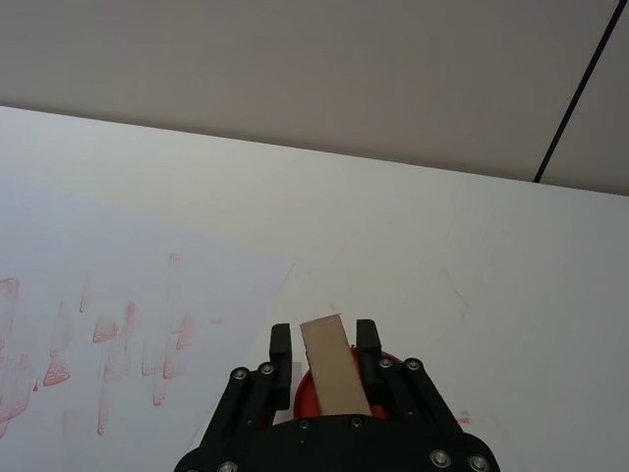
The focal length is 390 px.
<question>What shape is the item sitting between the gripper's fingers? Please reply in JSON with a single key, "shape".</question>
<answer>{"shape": "rectangular"}</answer>
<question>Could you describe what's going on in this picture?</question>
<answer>A black two-fingered gripper reaches in from the bottom of the view, with a tan block between its fingers and something round and red beneath it. The white surface below is marked with reddish streaks and smears, mostly on the left. Beyond its edge is a plain greyish-beige area crossed by a dark line at the upper right.</answer>
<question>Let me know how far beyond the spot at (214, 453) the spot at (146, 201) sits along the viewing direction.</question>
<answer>0.198 metres</answer>
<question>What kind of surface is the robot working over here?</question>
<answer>A flat white surface with reddish smudges</answer>
